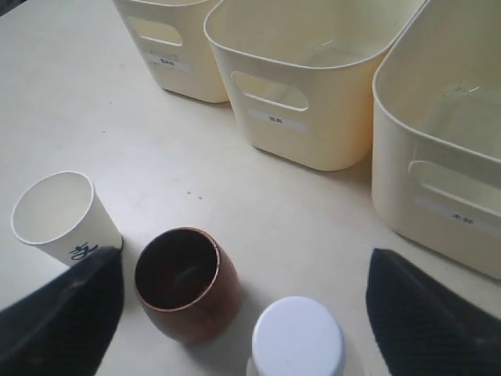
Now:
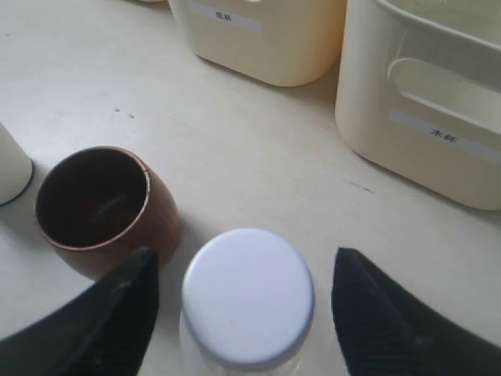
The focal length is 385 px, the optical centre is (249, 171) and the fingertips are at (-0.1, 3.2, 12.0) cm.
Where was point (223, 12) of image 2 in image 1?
[275, 117]
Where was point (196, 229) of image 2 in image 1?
[253, 296]
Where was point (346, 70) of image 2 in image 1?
[375, 164]
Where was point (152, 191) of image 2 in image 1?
[221, 264]
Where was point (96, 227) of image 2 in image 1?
[174, 293]
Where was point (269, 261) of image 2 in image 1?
[312, 319]
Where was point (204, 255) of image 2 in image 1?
[264, 318]
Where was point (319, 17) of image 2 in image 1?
[352, 122]
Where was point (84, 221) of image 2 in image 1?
[166, 288]
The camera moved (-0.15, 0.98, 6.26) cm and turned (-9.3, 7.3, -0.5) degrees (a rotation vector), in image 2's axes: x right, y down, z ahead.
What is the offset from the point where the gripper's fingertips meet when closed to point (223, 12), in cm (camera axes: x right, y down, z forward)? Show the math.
In image 1: (275, 117)
Lens distortion: small
Without the rotation = (275, 117) rotated by (9.3, -7.3, 0.5) degrees = (227, 51)
Shift in y = 51 - 12 = 39 px
Pixels from centre = 51 - 171 = -120 px
Depth = (focal length * move down - pixels from centre * move ahead) / shift = (385 * 0.98 - (-120) * 6.26) / 39 = (377.3 - (-751.2)) / 39 = 1128.5 / 39 = 28.9 cm
Right of the camera = (x - centre x) * depth / focal length = (223 - 249) * 28.9 / 385 = -2.0 cm
Down from the camera = (y - centre y) * depth / focal length = (12 - 171) * 28.9 / 385 = -11.9 cm
From the fingertips = (right, down, depth) - fingertips = (-2.0, -11.9, 28.9) - (-0.1, 3.2, 12.0) = (-1.9, -15.1, 16.9) cm
Between the fingers? no
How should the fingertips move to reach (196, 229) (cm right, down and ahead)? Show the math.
In image 1: (253, 296)
Lens distortion: small
Without the rotation = (253, 296) rotated by (9.3, -7.3, 0.5) degrees = (204, 230)
Shift in x = 204 - 196 = 8 px, too small to triangulate
Depth by eye ≈ 28.9 cm
Right of the camera = (x - centre x) * depth / focal length = (196 - 249) * 28.9 / 385 = -4.0 cm
Down from the camera = (y - centre y) * depth / focal length = (229 - 171) * 28.9 / 385 = 4.4 cm
From the fingertips = (right, down, depth) - fingertips = (-4.0, 4.4, 28.9) - (-0.1, 3.2, 12.0) = (-3.9, 1.2, 16.9) cm
Between the fingers? no
